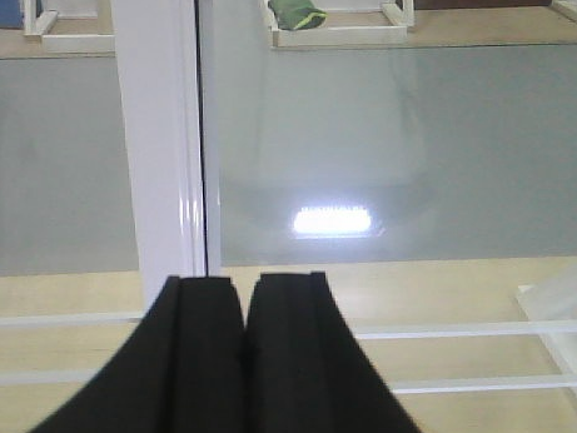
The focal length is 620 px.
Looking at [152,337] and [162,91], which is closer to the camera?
[152,337]

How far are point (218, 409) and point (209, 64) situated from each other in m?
0.518

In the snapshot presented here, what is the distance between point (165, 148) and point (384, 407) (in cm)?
56.1

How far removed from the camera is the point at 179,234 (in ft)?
2.255

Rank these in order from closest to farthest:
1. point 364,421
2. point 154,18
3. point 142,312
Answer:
point 364,421 < point 154,18 < point 142,312

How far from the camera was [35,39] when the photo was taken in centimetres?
56.4

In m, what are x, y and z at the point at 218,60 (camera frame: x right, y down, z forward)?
(-0.067, -0.149, 0.585)

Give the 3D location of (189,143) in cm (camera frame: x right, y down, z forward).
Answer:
(-9.9, -7.3, 61.8)

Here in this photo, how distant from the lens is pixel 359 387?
3.36 inches

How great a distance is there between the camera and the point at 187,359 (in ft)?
0.298

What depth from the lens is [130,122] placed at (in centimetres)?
59.7

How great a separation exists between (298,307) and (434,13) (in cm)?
54.0

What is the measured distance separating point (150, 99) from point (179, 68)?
0.044m

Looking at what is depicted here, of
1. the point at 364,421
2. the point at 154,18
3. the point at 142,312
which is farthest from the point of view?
the point at 142,312

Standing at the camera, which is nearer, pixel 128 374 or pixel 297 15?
pixel 128 374

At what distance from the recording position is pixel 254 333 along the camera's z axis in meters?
0.095

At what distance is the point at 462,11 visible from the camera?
22.99 inches

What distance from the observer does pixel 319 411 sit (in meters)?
0.080

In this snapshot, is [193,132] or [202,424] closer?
[202,424]

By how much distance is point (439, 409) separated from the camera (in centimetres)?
99.4

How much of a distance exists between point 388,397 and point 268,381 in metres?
0.016

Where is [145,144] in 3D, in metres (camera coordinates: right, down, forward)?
(-0.143, -0.072, 0.614)

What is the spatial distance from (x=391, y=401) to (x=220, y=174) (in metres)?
0.592
